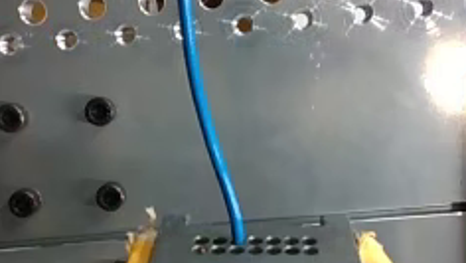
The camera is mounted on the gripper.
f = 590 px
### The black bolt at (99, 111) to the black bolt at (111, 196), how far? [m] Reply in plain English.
The distance is about 0.030 metres.

